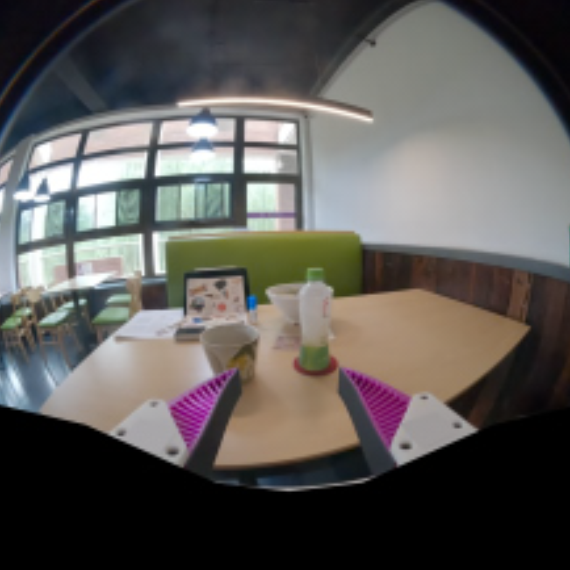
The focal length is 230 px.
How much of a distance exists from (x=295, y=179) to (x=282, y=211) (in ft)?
2.249

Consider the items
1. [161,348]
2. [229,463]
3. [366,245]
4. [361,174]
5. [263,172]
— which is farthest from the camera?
[263,172]

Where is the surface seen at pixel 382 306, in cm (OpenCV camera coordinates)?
(36.2, 7.9, 80.4)

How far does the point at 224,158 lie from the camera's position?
3.297m

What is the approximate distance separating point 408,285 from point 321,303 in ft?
3.258

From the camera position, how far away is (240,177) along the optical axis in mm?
3465

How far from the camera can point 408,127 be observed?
4.865ft

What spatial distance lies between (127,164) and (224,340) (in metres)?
3.664

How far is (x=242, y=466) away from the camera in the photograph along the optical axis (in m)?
0.203

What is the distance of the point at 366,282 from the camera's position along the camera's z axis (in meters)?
1.639

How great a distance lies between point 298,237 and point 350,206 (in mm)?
1519

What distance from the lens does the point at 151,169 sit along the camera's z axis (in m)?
2.722

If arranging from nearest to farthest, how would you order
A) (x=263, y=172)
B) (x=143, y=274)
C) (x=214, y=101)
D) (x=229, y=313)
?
(x=229, y=313)
(x=214, y=101)
(x=143, y=274)
(x=263, y=172)

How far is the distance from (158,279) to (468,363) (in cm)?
335.6

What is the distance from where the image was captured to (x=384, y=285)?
1393 millimetres

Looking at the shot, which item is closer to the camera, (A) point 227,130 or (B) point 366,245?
(B) point 366,245

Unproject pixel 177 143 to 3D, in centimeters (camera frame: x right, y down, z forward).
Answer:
(-171.6, -223.2, 281.6)

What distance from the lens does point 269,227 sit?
3822 mm

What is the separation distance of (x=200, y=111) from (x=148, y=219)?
1.824 metres

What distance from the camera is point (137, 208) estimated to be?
9.025 feet

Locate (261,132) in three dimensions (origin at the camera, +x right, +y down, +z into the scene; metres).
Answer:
(-0.443, -2.763, 3.497)

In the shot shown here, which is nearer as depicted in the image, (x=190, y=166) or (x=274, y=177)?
(x=190, y=166)

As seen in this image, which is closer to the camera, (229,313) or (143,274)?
(229,313)
